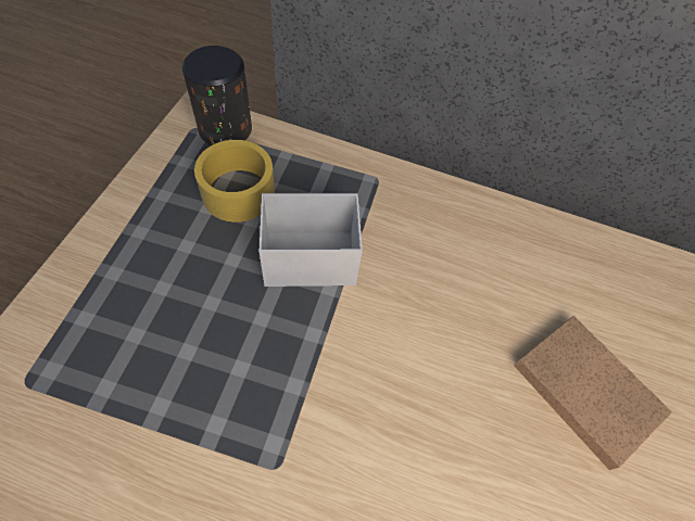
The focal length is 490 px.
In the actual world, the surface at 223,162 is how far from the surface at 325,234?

About 164 mm

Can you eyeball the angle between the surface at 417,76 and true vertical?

About 0°

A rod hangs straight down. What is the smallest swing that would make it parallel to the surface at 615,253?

About 90°

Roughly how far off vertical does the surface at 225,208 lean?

About 0°

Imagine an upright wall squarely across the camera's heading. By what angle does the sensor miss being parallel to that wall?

About 59°

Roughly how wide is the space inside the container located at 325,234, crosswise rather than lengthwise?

About 71 mm

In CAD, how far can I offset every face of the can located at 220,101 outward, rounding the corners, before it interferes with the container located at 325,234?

About 148 mm

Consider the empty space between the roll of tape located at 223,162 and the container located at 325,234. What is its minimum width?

About 27 mm

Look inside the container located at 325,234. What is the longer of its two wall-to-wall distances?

About 102 mm

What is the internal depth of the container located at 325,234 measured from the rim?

About 75 mm

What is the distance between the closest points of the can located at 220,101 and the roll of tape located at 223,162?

About 32 mm

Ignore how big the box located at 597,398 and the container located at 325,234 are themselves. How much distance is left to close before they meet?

About 196 mm

